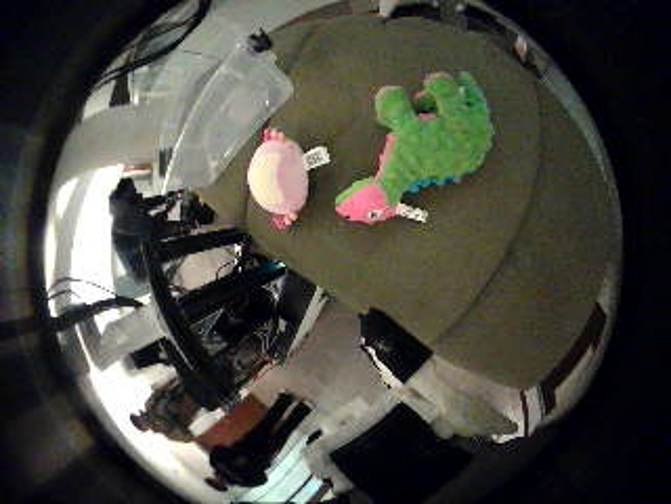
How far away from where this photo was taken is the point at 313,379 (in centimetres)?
120.8

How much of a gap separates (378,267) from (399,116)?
0.226m

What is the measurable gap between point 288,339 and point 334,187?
637 millimetres

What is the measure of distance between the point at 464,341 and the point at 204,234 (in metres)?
0.771

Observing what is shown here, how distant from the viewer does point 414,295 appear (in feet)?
0.834

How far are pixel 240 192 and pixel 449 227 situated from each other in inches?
19.62

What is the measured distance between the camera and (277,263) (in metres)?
0.480

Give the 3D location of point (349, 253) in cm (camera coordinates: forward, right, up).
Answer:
(28.7, 3.0, -0.9)

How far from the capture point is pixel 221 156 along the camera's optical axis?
329mm

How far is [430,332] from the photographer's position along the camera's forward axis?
0.839ft

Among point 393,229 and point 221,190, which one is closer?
point 393,229

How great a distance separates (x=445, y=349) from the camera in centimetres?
24.7

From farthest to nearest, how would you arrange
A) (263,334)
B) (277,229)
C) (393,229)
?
1. (263,334)
2. (277,229)
3. (393,229)

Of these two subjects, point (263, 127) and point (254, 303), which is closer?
point (263, 127)

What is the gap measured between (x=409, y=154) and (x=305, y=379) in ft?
5.979

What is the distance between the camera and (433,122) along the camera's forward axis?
0.120 meters

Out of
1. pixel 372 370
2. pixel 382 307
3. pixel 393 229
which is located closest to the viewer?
pixel 393 229

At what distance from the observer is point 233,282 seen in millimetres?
340

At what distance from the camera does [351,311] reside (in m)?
0.860

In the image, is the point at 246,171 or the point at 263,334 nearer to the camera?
the point at 246,171

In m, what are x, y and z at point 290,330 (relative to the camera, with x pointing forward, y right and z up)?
(0.588, -0.172, -0.336)

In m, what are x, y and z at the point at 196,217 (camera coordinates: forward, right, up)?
(1.317, -1.439, 0.325)

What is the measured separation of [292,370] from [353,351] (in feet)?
2.860
